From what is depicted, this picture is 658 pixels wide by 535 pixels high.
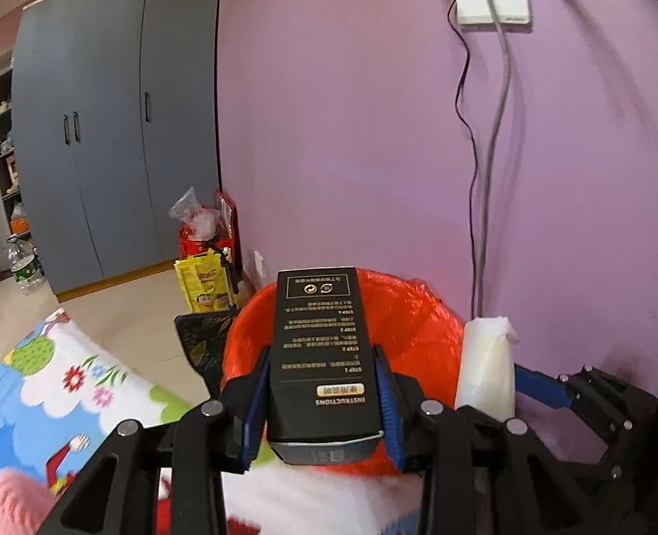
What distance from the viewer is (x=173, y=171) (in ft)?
4.42

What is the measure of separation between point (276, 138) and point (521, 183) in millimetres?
629

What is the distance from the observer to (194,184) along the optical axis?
57.04 inches

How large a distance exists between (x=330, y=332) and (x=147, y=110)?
62.92 inches

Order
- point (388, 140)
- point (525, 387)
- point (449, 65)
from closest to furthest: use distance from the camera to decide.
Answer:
point (525, 387)
point (449, 65)
point (388, 140)

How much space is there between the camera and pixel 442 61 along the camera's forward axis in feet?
0.81

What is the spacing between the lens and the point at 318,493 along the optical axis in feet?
0.56

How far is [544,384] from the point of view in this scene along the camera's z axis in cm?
13.9

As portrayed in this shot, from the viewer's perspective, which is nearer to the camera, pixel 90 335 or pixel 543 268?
pixel 543 268

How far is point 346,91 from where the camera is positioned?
0.41 metres

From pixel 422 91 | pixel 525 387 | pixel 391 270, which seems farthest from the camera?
pixel 391 270

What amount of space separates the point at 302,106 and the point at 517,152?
18.22 inches

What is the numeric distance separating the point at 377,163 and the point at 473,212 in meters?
0.17

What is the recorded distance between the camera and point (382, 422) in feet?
0.28

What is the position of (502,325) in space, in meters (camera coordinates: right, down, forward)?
(0.111, 0.035, 0.158)

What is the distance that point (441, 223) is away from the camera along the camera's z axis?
326mm

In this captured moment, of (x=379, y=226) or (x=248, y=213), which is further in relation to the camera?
(x=248, y=213)

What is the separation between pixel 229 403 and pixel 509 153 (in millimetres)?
293

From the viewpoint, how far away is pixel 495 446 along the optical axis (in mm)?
61

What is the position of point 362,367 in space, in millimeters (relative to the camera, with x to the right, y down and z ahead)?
(12, 36, 100)

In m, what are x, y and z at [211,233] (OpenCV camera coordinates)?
(-0.616, -0.184, 1.437)

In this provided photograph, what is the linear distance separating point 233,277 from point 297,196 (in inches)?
19.34

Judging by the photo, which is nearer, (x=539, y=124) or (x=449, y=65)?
(x=539, y=124)
